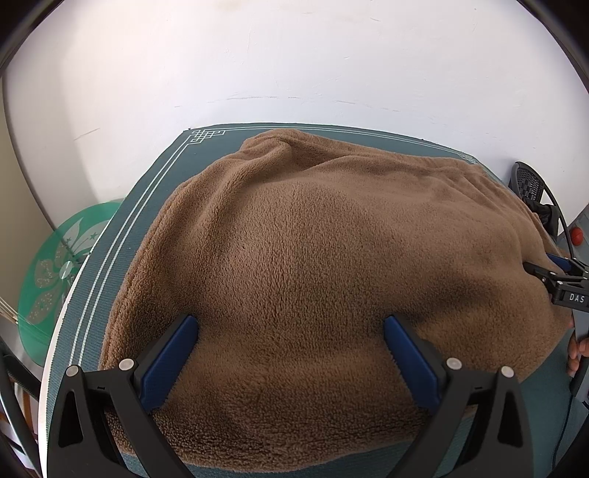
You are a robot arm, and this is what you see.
quick check: the spot at 334,200 or the spot at 240,361 closer to cam? Tell me briefly.
The spot at 240,361.
Given the spot at 342,399 and the spot at 314,147, return the one closer to the camera. Tell me briefly.
I'd say the spot at 342,399.
So is the spot at 279,343 further from the camera than 0.24 m, would you say? Answer yes or no.
No.
Guess how far the spot at 433,290 is from the lens. Measure in m. Tell me briefly.
Its depth is about 0.107 m.
Estimate how far from the lens the spot at 395,109 is. Measure in m. Tell me briefly.
0.438 m or so.
What's the straight distance from the spot at 279,343 over to the spot at 240,361 in m? Tell me briefly.
Somewhere around 0.020 m.
